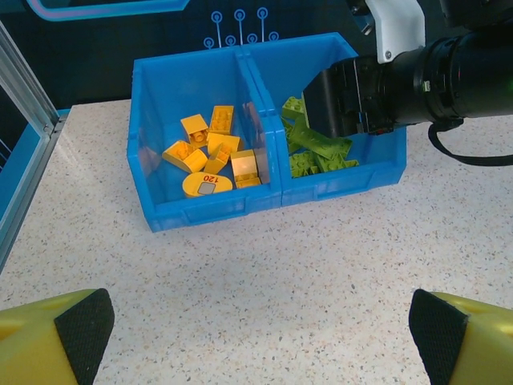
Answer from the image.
(1) Could a hand that only just wraps around the blue bin at 175,87 manage to wrap around the orange lego at 196,128?
Solution: yes
(2) If the ratio of the length of the blue bin at 175,87 to the length of the orange lego at 196,128 were reported as less than 1, would that be an error?
Solution: yes
